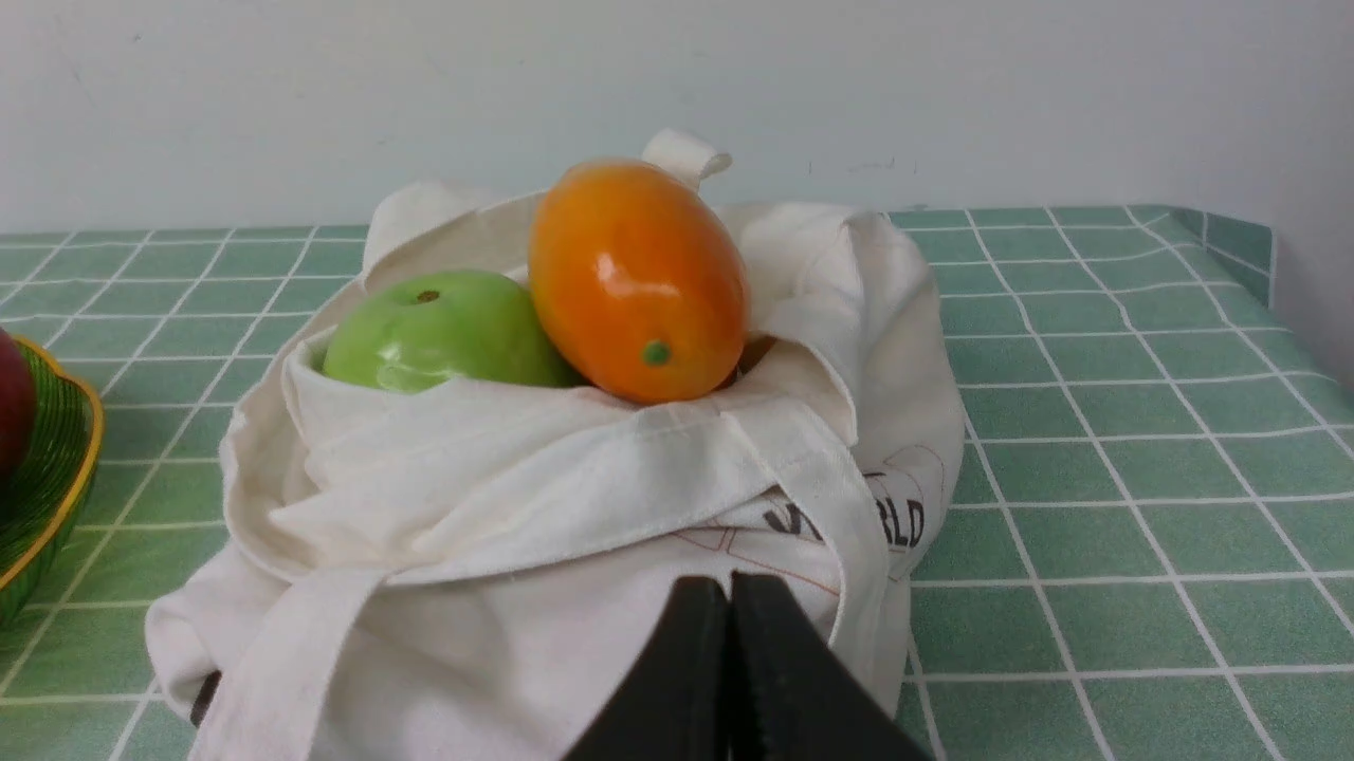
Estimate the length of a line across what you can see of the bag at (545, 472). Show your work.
Physical size ≈ 22.4 cm
Endpoints: (222, 472), (957, 472)
Size in the image = 957 - 222 = 735 px
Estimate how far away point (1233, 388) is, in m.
0.423
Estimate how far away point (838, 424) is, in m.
0.265
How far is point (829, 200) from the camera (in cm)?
56.0
